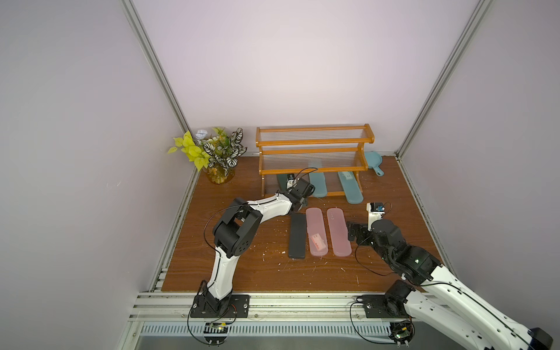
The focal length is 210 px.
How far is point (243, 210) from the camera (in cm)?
58.3
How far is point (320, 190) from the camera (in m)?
1.033
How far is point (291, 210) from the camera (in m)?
0.725
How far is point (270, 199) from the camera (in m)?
0.655
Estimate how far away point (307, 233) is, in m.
0.917
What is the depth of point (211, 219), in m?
0.524
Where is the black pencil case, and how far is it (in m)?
(297, 226), 0.924 m
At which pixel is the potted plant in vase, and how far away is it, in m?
(217, 151), 0.904 m
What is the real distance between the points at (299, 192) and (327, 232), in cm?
26.9
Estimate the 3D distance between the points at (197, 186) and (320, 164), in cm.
65.5
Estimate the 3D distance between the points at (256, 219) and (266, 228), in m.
0.435
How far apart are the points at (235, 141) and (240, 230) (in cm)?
55.4
